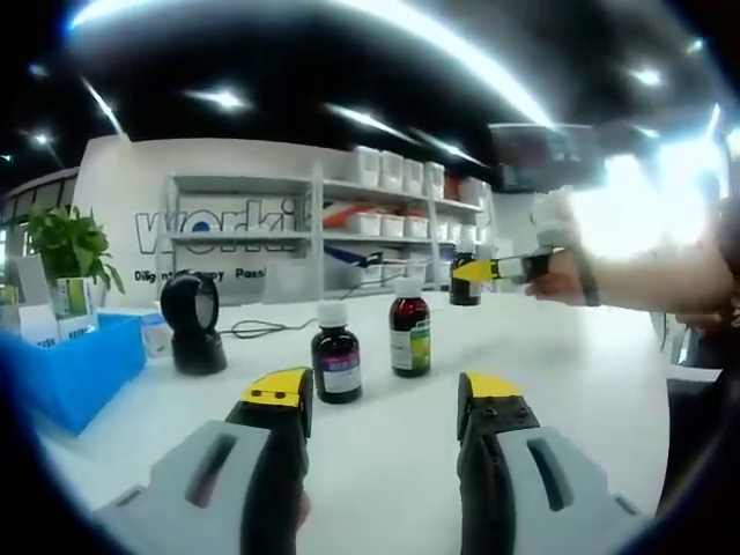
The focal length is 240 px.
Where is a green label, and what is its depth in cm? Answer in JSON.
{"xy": [415, 335], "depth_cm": 26.2}
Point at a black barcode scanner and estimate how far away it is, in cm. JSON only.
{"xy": [189, 324], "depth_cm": 23.7}
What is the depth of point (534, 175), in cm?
91.2
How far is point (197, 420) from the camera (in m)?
0.144
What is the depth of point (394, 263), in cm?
267.8
